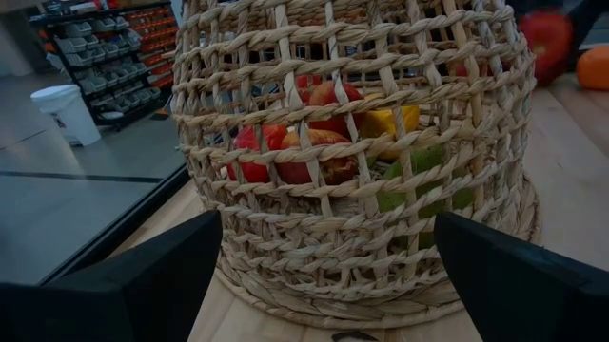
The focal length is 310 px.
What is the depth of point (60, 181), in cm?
298.6
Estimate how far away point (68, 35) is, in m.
3.49
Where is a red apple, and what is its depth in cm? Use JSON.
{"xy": [339, 167], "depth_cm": 19.2}
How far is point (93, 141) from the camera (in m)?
3.68
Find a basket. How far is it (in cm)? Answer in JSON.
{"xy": [328, 260], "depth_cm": 20.5}
